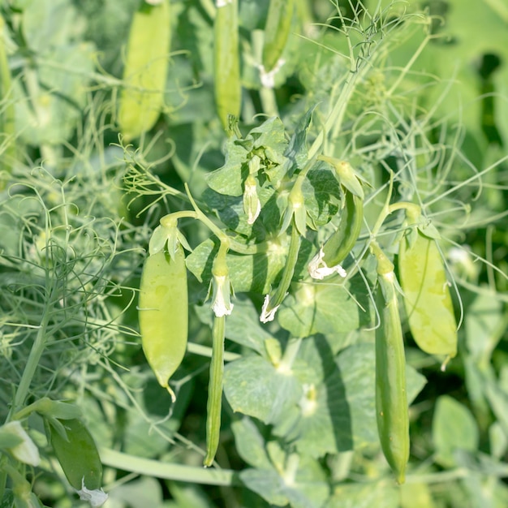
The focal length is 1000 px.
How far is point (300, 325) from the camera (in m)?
0.334
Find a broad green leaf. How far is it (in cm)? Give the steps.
Position in the image: (338, 402)
Edge pixels: (296, 445), (410, 367)
Size in pixels = sqrt((410 - 296)^2 + (445 - 367)^2) = 138 px
Physical size: about 5.1 cm
Distance = focal length * physical size / size in pixels = 1000 * 5.1 / 138 = 37.0 cm
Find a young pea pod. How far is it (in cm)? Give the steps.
Position in the image: (391, 372)
Edge pixels: (375, 243), (398, 482)
Size in pixels = sqrt((398 - 375)^2 + (482 - 243)^2) = 240 px
Physical size: about 7.1 cm
Distance = focal length * physical size / size in pixels = 1000 * 7.1 / 240 = 29.6 cm
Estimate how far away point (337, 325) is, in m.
0.333
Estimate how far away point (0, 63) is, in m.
0.409
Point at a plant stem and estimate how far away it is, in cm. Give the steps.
Position in the image: (167, 469)
Edge pixels: (101, 458), (238, 482)
Size in pixels = sqrt((238 - 101)^2 + (482 - 458)^2) = 139 px
Physical size: about 5.2 cm
Distance = focal length * physical size / size in pixels = 1000 * 5.2 / 139 = 37.4 cm
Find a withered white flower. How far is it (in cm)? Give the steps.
Position in the image: (221, 295)
Edge pixels: (221, 275), (221, 316)
Size in pixels = 316 - 275 = 41 px
Physical size: about 1.2 cm
Distance = focal length * physical size / size in pixels = 1000 * 1.2 / 41 = 29.3 cm
